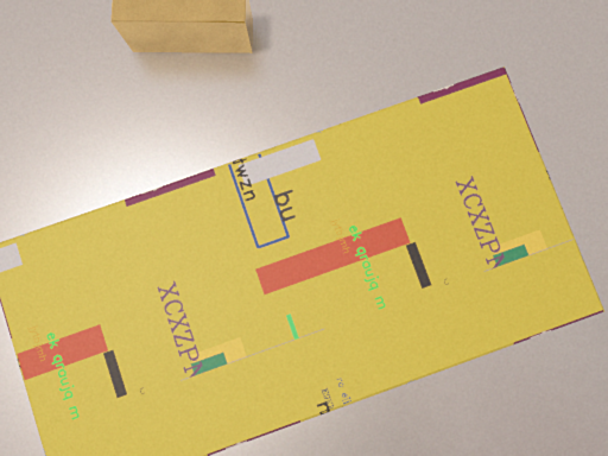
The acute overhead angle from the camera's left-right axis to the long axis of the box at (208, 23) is 1 degree.
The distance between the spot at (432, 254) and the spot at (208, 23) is 27.4 cm.
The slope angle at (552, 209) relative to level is 1 degree.
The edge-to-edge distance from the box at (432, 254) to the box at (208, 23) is 13.5 cm.
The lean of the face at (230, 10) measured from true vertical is 90 degrees.
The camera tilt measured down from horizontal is 84 degrees.
